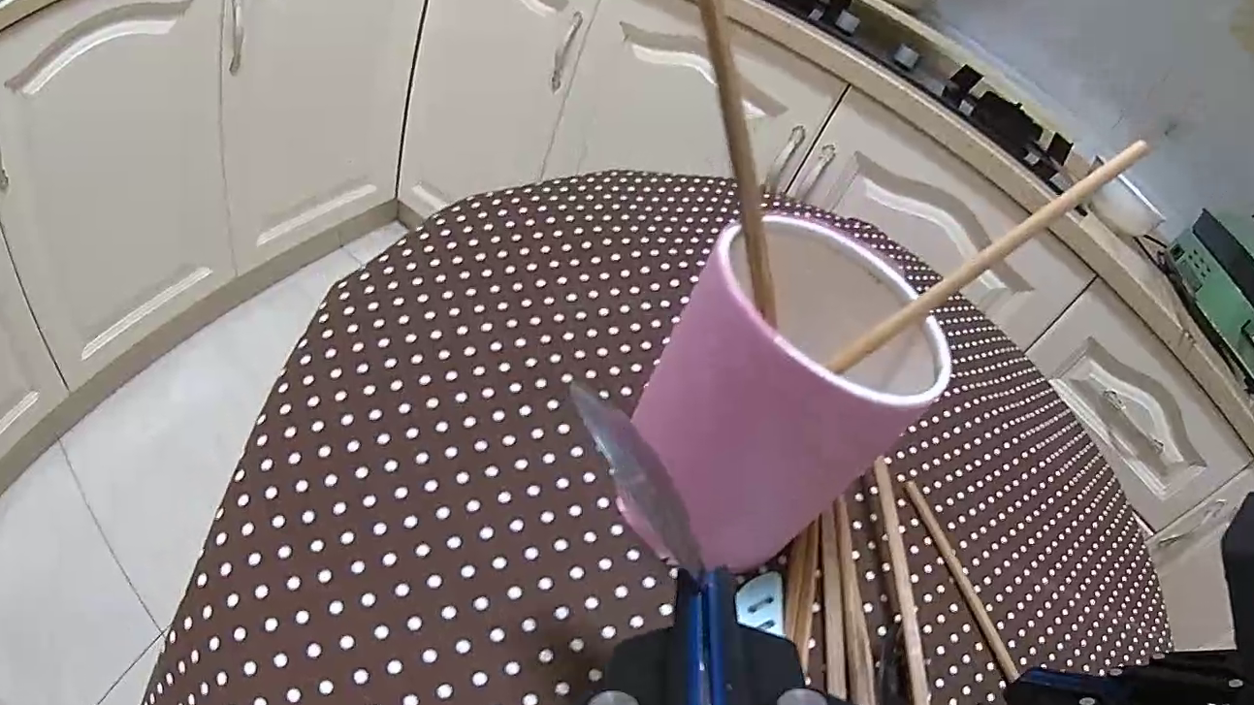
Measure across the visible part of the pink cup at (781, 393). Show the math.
Physical span ≈ 7.2 cm
Edge pixels: (692, 296), (857, 477)
Apparent span = √((857 - 692)² + (477 - 296)²) = 245 px
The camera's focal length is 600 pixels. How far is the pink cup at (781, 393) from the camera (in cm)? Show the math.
Distance = focal length × physical span / apparent span = 600 × 7.2 / 245 = 17.6 cm
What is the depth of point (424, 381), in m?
0.223
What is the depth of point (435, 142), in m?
1.025
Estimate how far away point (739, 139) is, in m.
0.159
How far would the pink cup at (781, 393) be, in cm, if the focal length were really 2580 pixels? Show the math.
Distance = focal length × physical span / apparent span = 2580 × 7.2 / 245 = 75.8 cm
